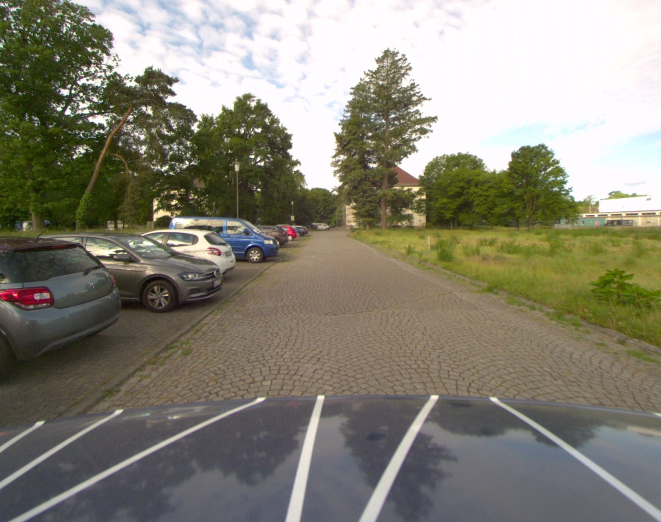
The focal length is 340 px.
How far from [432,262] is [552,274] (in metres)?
4.22

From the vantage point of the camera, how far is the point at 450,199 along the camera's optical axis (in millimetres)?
58598

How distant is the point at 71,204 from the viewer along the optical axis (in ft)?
123

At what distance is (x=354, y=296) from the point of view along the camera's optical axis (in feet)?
25.6

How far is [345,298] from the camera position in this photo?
305 inches

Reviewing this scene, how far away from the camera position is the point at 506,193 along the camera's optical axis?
151 ft

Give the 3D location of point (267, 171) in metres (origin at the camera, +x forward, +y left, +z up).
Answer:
(63.51, 12.25, 17.47)

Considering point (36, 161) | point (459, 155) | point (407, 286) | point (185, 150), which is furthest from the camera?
point (459, 155)

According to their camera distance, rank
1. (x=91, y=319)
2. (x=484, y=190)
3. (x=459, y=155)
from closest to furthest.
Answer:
(x=91, y=319), (x=484, y=190), (x=459, y=155)

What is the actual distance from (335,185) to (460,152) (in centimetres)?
3372

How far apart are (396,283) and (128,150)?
1561 inches

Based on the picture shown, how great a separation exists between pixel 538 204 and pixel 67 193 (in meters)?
55.1

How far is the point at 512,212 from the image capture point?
46.1 metres

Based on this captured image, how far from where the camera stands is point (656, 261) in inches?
513

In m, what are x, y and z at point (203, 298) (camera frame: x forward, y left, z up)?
(6.41, 2.40, -0.69)

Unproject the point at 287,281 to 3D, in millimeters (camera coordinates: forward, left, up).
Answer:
(10247, 1300, -598)

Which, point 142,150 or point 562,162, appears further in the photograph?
point 562,162

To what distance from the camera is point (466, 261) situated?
12.5 meters

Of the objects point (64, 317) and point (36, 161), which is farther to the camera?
point (36, 161)

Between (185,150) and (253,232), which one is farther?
(185,150)

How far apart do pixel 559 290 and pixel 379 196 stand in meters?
45.7

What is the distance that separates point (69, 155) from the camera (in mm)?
36627

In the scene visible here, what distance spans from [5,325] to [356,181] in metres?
51.1
